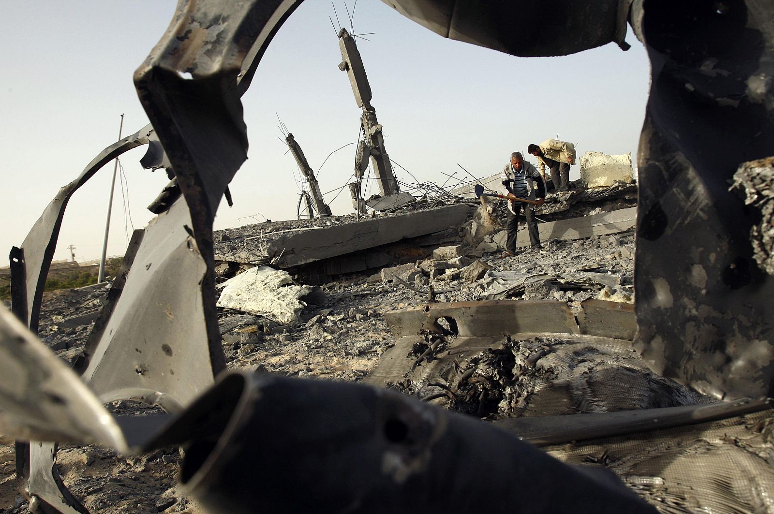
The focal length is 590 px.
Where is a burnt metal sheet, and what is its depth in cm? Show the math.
Position in the image: (624, 421)
Edges: (496, 426), (770, 407)
Apparent size = √((770 - 496)² + (426 - 407)²) = 275 px
Real size ≈ 146.7 cm
Distance = focal length × real size / apparent size = 590 × 146.7 / 275 = 314.7 cm
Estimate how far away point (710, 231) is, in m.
2.917
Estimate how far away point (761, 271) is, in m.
2.907
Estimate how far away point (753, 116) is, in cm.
296.8
